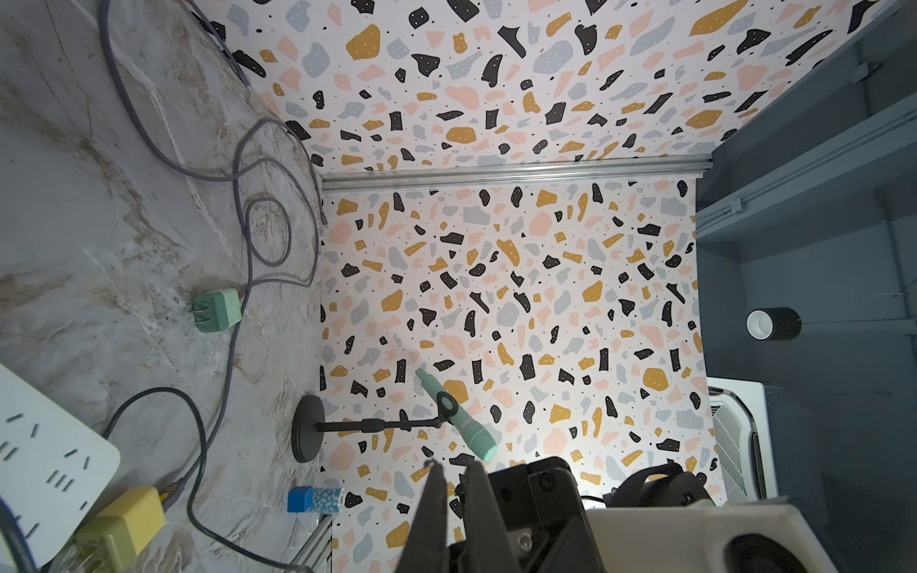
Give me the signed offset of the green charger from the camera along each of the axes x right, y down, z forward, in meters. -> (-0.268, 0.007, 0.362)
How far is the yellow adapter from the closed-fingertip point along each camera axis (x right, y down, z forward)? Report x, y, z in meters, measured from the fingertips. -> (-0.263, 0.123, 0.152)
